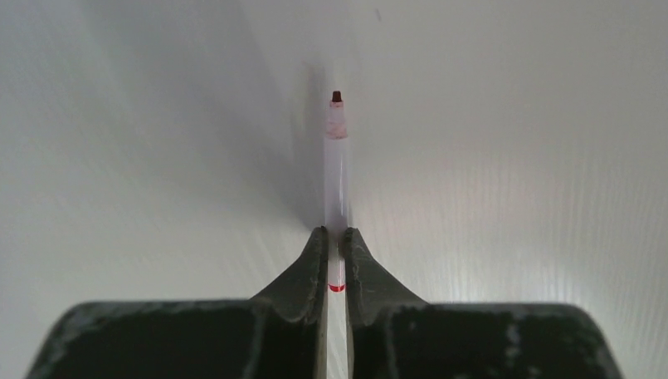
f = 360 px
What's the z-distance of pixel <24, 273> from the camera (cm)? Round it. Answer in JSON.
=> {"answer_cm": 15}
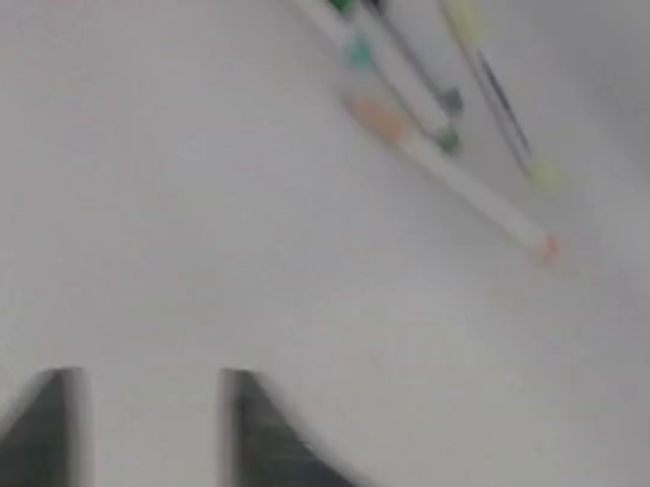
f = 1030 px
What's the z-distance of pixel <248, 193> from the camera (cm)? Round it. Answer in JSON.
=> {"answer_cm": 47}
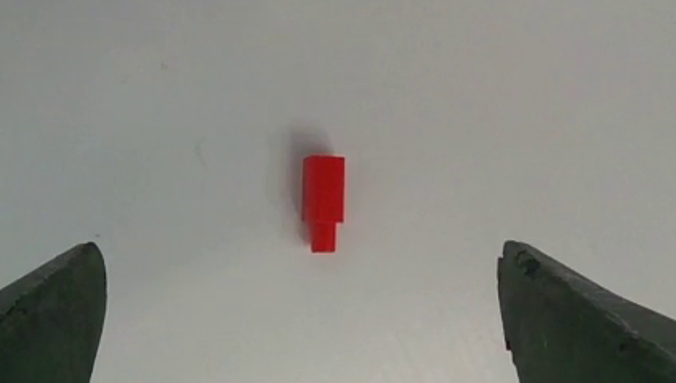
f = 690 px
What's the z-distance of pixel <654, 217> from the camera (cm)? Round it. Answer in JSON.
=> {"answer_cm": 29}
